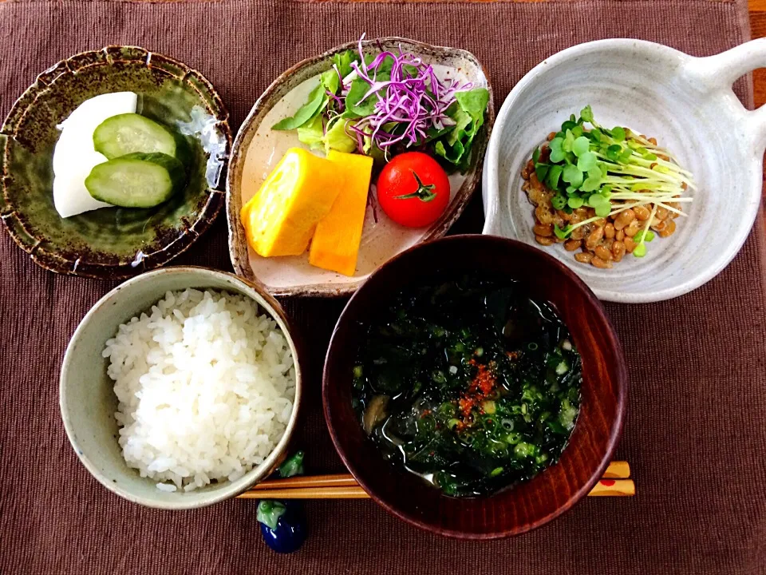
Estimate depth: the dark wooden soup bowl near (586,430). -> 345 millimetres
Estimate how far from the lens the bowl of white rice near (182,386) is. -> 381 millimetres
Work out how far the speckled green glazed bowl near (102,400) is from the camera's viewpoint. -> 393 millimetres
